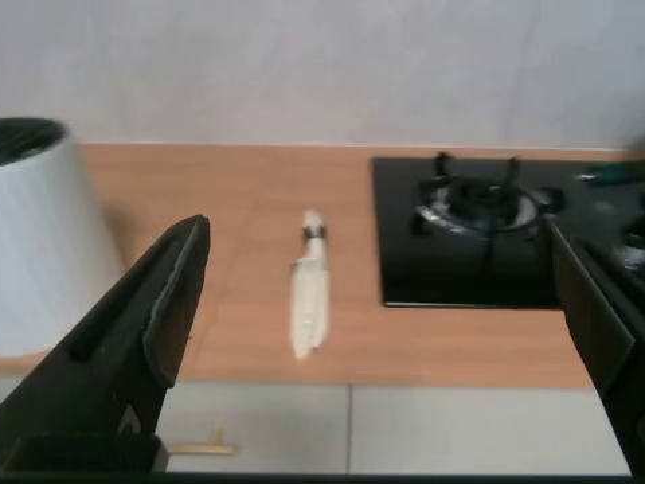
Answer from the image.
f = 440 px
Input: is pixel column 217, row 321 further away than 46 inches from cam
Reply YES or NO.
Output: NO.
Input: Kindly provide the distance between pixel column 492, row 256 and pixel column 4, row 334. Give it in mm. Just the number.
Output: 553
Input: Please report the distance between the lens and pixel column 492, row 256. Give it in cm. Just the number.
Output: 55.9
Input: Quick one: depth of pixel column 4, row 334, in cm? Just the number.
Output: 45.0
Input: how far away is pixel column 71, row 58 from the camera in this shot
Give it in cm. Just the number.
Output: 86.9
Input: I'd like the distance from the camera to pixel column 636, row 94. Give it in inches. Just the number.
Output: 34.2
